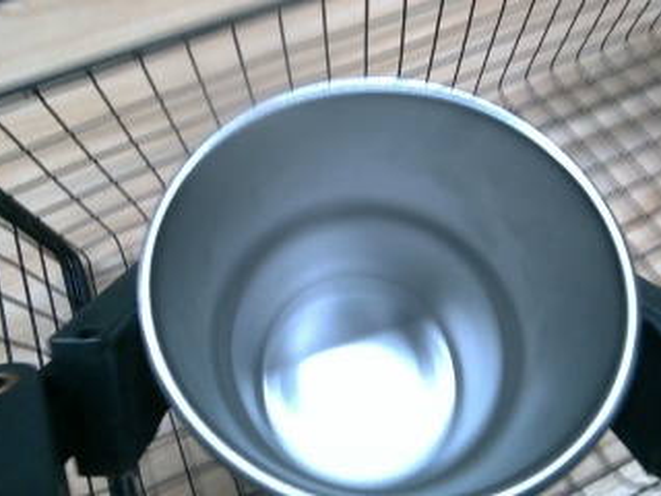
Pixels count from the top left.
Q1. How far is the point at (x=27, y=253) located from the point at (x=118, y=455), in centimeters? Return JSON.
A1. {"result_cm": 13.8}

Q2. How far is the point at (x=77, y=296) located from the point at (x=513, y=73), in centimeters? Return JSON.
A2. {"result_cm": 20.1}

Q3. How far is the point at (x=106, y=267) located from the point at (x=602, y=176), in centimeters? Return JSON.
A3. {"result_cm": 19.3}

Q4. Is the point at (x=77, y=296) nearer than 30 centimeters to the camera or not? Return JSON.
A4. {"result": true}

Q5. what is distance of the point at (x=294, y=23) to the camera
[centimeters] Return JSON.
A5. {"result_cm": 22.2}

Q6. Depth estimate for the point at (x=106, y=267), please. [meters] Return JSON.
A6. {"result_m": 0.167}

